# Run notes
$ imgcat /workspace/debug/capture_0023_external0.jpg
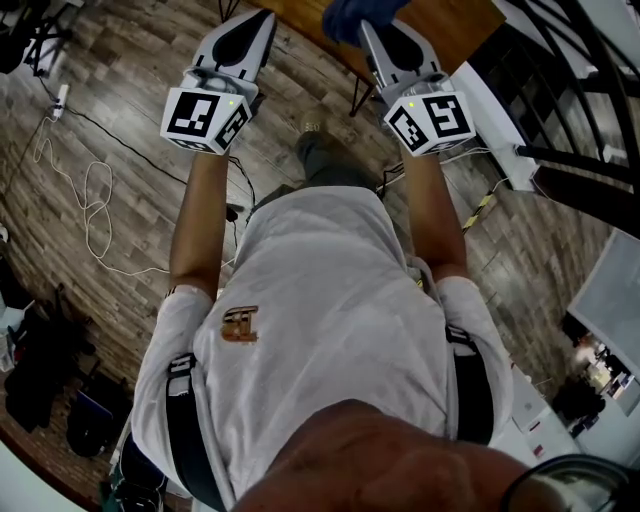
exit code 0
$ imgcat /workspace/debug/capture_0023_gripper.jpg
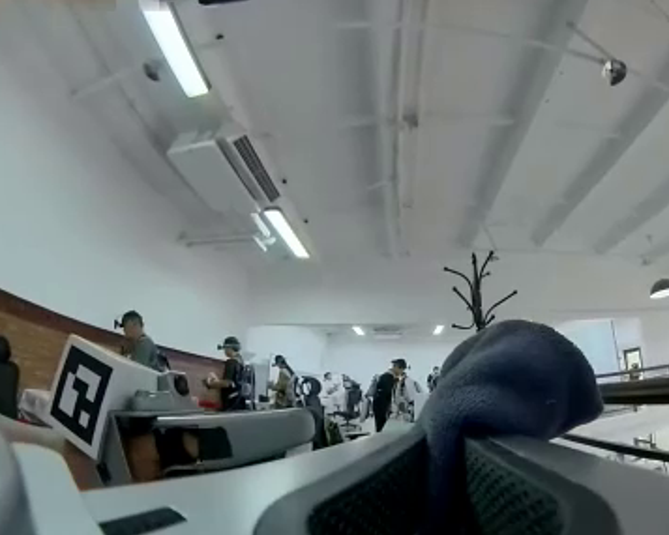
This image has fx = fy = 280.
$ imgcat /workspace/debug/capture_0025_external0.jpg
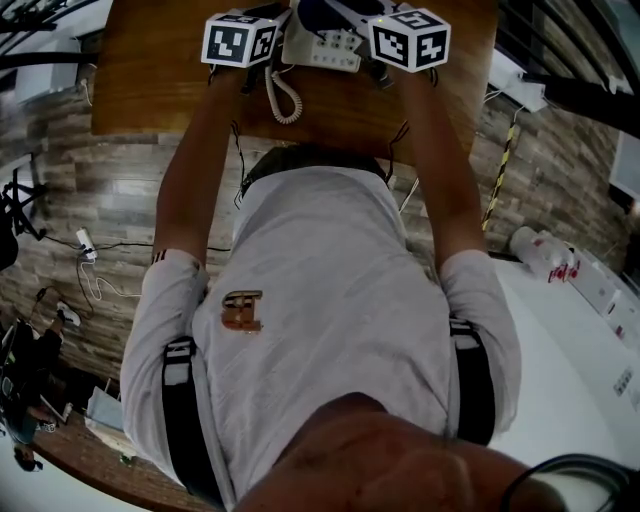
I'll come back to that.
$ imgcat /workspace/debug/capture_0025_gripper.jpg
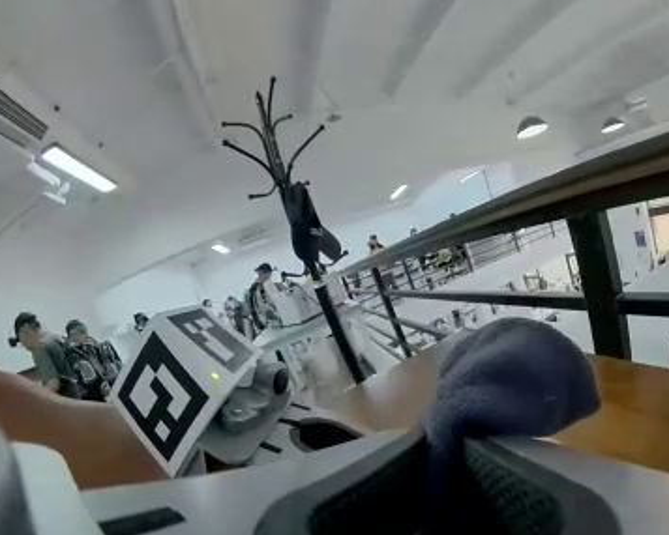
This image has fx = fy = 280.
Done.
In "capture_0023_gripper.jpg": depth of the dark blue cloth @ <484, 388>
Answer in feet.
0.3 feet

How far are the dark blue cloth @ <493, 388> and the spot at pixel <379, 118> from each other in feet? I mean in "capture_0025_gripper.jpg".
19.4 feet

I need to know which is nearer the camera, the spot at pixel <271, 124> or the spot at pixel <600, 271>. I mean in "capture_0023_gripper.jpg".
The spot at pixel <271, 124>

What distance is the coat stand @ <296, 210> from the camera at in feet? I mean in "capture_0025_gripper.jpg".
3.4 feet

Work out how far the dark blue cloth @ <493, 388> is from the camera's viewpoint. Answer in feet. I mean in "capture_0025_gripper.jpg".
0.3 feet

